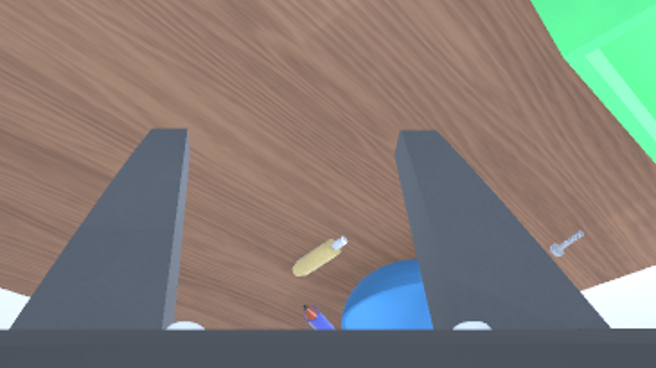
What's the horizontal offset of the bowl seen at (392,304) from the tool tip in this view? 9.9 centimetres right.
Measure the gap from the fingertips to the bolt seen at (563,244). 38.5 centimetres.
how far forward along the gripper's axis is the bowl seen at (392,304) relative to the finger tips 17.9 centimetres.
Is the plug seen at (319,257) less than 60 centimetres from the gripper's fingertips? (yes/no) Yes.
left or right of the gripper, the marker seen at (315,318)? Right.
